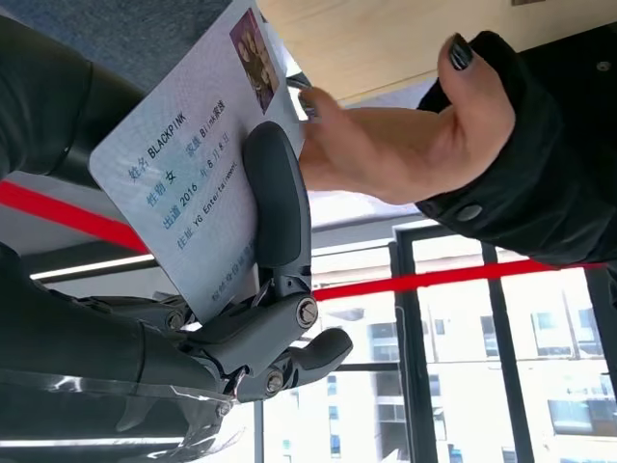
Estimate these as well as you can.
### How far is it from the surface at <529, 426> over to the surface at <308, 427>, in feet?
approximately 5.2 feet

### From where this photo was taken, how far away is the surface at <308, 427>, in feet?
approximately 11.0 feet

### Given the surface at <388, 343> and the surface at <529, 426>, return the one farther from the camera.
the surface at <388, 343>

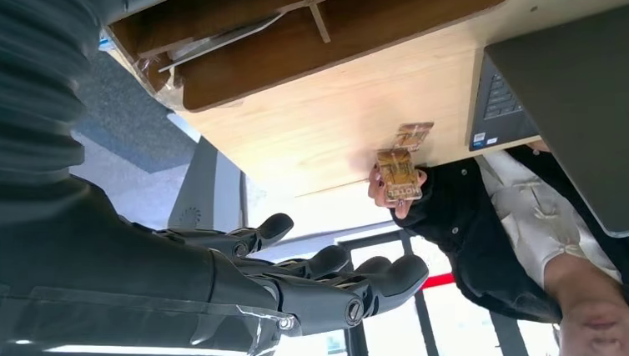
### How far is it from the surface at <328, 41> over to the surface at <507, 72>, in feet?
approximately 0.8 feet

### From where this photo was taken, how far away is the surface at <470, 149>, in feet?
approximately 2.0 feet

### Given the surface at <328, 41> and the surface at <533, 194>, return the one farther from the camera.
the surface at <533, 194>

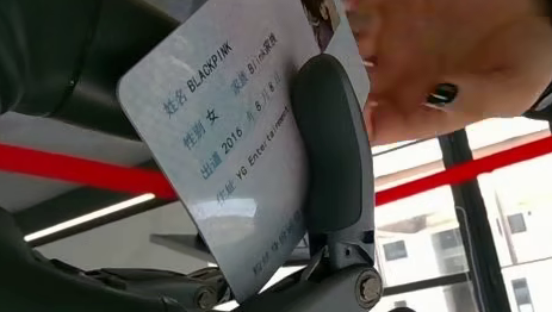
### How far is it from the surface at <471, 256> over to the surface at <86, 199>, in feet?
approximately 8.3 feet

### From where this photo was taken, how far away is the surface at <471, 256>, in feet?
approximately 10.3 feet

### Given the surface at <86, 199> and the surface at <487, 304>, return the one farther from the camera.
the surface at <86, 199>

